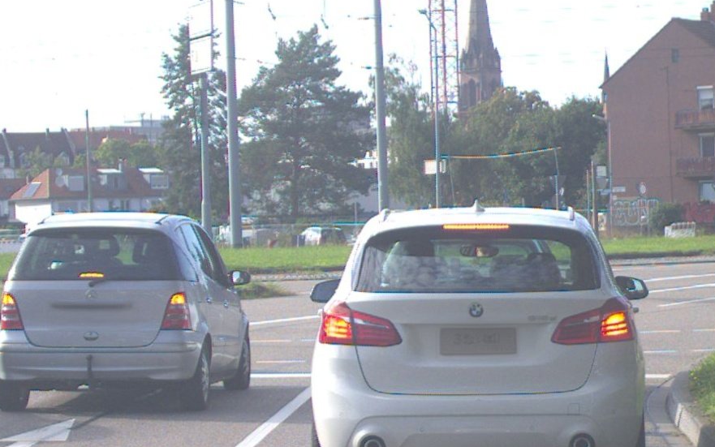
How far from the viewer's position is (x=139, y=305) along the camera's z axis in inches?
849

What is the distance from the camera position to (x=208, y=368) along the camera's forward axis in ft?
70.6

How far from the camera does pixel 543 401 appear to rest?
1417 centimetres

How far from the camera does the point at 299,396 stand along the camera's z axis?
2324 cm

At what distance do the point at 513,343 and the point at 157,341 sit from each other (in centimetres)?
760

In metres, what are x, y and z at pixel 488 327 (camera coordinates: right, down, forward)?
(0.67, 0.53, 14.20)

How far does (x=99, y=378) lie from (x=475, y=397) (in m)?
7.77

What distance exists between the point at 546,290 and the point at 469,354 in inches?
21.0

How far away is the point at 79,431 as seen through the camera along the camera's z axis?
1994 centimetres

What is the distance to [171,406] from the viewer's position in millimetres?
22318

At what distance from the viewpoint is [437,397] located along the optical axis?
561 inches

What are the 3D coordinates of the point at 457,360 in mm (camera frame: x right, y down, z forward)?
(510, 698, 14263)

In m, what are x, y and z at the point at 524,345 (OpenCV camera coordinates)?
(0.86, 0.63, 14.32)

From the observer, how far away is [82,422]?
20634 millimetres

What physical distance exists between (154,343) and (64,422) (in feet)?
3.53

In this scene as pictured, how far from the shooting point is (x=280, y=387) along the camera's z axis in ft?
79.7
